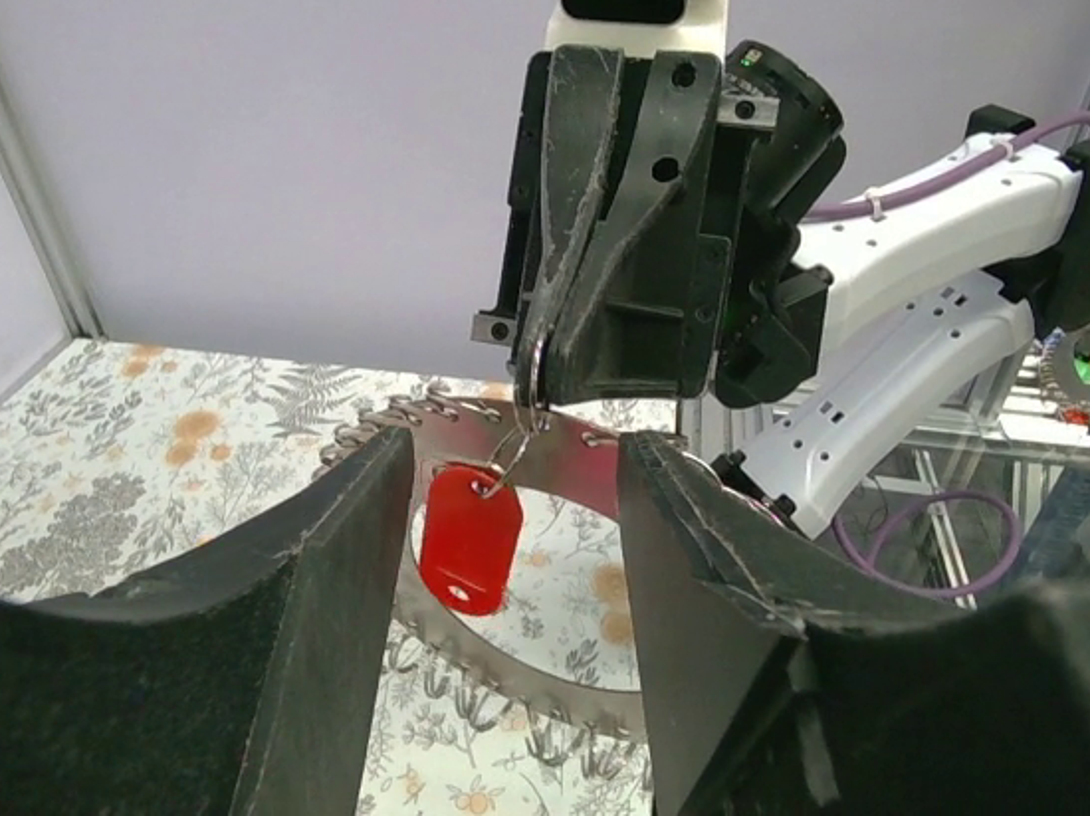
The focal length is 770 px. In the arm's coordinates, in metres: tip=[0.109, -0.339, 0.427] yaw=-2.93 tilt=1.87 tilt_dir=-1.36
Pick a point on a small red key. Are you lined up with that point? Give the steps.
Small red key: pixel (470, 519)
Going straight down, the gripper lands at: (511, 504)
Gap right in the image ≈ -0.008 m
Gap up in the image ≈ -0.001 m
Image right, in the arm's axes = (cos(yaw), sin(yaw)) = (cos(-2.93), sin(-2.93)) = (-0.978, -0.210)
Image up, in the arm's axes = (-sin(yaw), cos(yaw)) = (0.210, -0.978)
Move = gap right · image right + gap up · image up = -0.008 · (-0.978, -0.210) + (-0.001) · (0.210, -0.978) = (0.008, 0.003) m
New position = tip + move = (0.109, -0.339) + (0.008, 0.003) = (0.117, -0.336) m
Distance to move = √(0.008² + 0.003²) = 0.009 m
Lined up (within 0.02 m)? 0.009 < 0.02, so yes
